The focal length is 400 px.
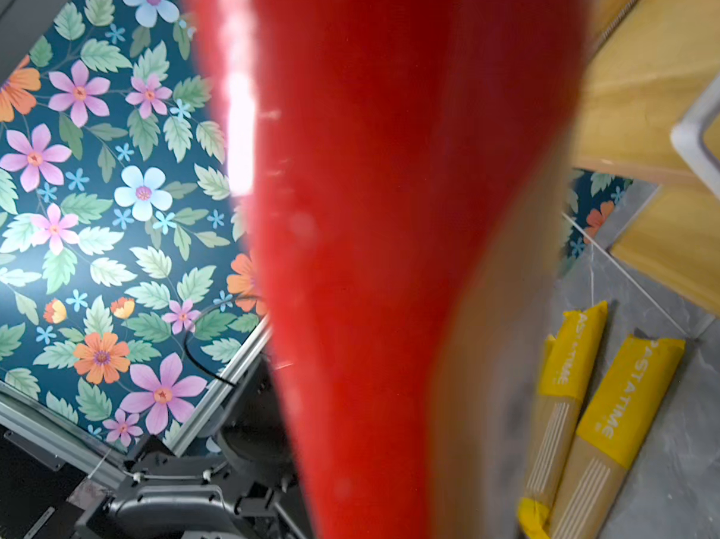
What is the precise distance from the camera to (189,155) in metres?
0.735

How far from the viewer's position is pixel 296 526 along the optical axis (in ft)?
0.773

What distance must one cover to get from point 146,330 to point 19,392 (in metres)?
0.218

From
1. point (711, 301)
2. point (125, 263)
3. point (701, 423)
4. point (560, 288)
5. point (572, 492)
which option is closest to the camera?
point (711, 301)

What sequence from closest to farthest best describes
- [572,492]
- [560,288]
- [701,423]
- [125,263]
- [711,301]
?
[711,301]
[701,423]
[572,492]
[560,288]
[125,263]

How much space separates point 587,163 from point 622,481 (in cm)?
38.8

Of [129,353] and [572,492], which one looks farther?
[129,353]

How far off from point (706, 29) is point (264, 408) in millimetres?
344

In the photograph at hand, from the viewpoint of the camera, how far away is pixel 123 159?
733 mm

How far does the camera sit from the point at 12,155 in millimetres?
727

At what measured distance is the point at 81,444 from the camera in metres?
0.796

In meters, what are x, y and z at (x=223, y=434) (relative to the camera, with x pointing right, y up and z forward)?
(-0.095, -0.110, 0.316)

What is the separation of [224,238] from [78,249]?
234mm

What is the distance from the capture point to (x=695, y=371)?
1.360 ft

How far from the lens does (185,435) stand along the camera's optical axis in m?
0.799

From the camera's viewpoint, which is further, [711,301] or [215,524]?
[215,524]

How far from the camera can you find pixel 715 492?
344 millimetres

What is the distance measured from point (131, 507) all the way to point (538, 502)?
426 mm

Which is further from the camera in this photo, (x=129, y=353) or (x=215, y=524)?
(x=129, y=353)

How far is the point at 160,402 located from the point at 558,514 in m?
0.683

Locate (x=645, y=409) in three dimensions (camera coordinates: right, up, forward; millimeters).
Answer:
(326, -150, 427)

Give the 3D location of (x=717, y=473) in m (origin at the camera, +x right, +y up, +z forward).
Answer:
(0.339, -0.182, 0.350)

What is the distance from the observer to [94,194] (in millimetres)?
742
